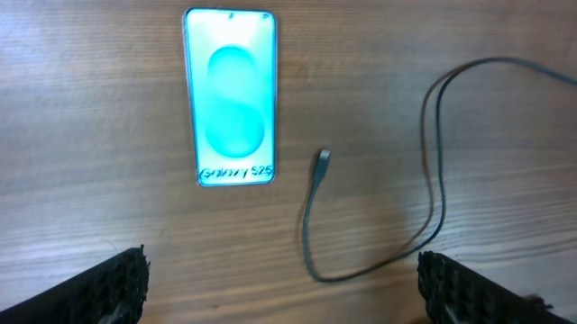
the phone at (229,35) distance from viewpoint: 9.0 inches
fingertip aim correction toward the phone: left: 1.8 inches, up: 2.4 inches
